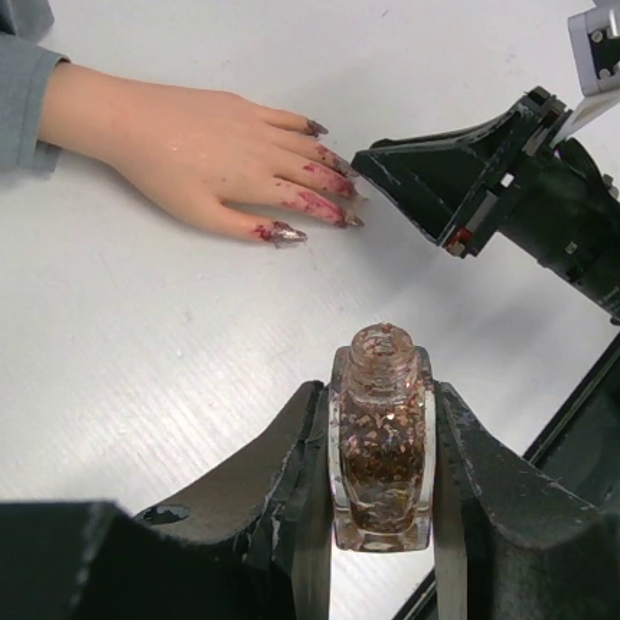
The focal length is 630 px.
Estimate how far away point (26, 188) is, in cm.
35.3
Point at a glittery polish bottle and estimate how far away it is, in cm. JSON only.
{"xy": [381, 390], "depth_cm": 12.0}
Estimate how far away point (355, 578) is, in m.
0.390
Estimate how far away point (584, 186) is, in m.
0.358
